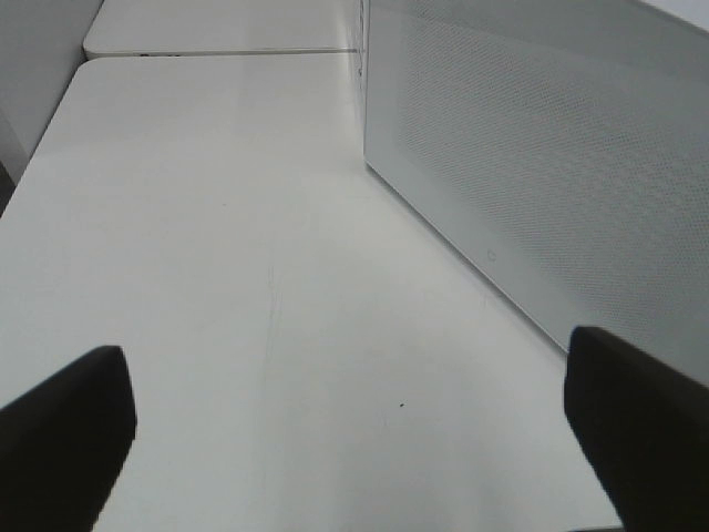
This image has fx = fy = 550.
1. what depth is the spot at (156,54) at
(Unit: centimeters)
69 centimetres
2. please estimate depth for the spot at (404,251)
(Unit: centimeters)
48 centimetres
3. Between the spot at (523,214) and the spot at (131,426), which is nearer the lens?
The spot at (131,426)
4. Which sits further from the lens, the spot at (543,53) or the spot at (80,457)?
The spot at (543,53)
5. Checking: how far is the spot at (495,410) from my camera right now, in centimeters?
39 centimetres
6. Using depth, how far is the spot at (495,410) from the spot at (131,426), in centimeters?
31 centimetres
